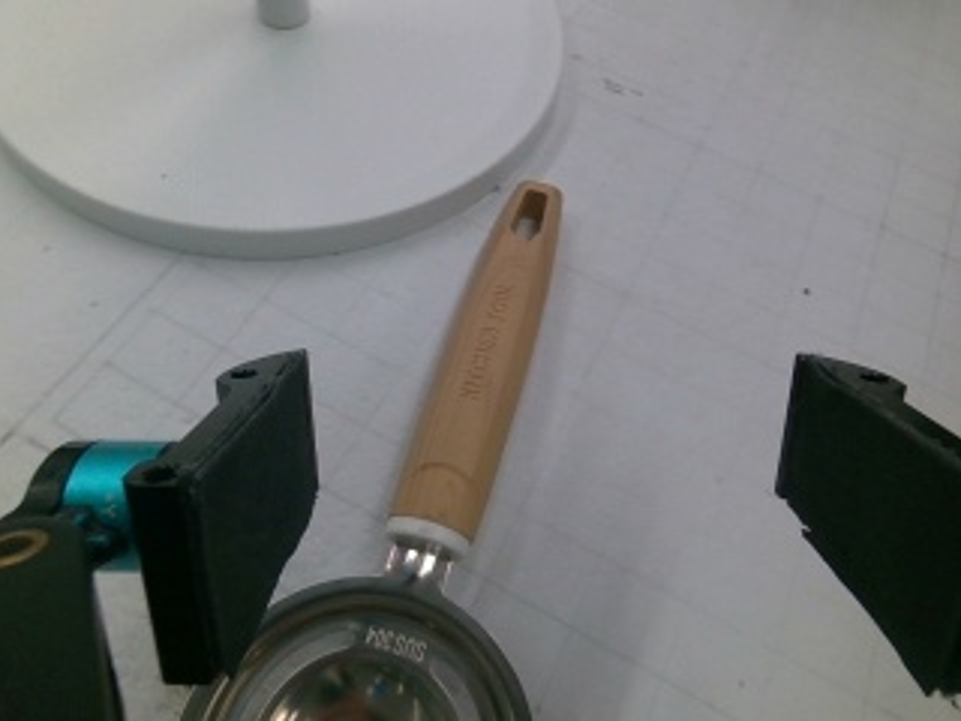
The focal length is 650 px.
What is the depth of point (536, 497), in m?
0.173
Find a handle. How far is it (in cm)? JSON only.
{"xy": [466, 413], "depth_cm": 16.2}
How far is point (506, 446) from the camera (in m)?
0.179
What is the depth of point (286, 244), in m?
0.197
